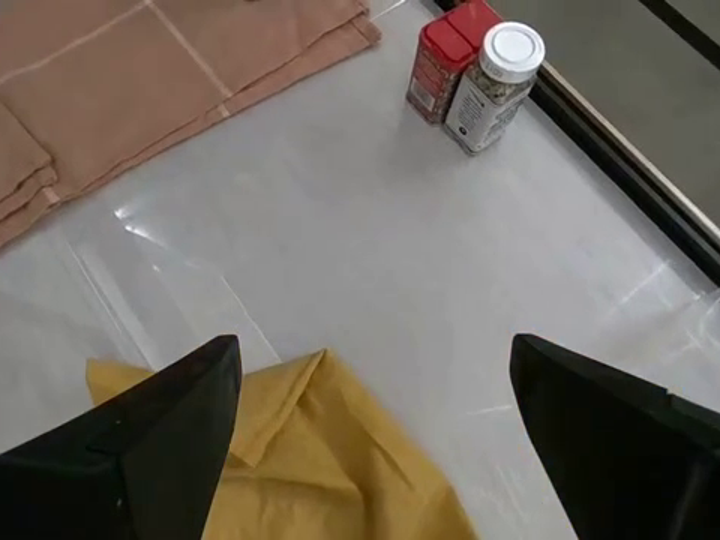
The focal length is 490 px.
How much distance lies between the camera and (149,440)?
0.063 metres

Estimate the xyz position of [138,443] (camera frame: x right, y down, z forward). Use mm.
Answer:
(-29, 22, 61)

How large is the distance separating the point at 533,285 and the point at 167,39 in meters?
0.412

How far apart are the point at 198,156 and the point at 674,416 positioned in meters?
0.427

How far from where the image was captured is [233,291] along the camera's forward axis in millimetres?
396

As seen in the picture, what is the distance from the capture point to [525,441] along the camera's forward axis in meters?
0.376

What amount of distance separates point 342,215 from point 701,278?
0.310m

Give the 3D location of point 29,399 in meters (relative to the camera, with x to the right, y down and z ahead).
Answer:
(-0.254, 0.099, 0.357)

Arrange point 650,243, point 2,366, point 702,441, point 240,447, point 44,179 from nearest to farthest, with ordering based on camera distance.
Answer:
point 702,441 → point 240,447 → point 2,366 → point 44,179 → point 650,243

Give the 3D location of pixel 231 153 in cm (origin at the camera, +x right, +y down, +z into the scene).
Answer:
(-11.6, -10.5, 43.5)

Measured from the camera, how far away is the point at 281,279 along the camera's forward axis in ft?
1.318

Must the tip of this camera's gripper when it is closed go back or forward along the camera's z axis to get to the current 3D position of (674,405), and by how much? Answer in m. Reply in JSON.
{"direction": "back", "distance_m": 0.036}

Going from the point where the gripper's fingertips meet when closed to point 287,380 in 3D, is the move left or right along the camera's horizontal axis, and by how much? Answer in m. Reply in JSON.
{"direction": "left", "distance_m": 0.059}

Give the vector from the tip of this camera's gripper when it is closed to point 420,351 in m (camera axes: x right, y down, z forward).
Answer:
(0.043, 0.046, 0.282)

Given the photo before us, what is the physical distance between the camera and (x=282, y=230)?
16.37 inches

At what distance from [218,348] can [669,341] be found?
422mm

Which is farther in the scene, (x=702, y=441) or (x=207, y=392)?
(x=207, y=392)

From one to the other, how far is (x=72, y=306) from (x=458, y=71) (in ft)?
1.185

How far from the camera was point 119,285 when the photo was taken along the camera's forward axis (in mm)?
390

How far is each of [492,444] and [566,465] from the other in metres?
0.309

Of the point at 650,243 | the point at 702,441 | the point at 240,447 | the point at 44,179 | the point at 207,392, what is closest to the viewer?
the point at 702,441

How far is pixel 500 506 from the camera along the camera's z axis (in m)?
0.360

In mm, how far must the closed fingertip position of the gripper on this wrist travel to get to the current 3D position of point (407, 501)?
269

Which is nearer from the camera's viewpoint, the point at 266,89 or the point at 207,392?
the point at 207,392

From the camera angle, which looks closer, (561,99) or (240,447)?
(240,447)

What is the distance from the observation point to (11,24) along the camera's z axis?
0.458 m

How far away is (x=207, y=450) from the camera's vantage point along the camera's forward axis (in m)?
0.085
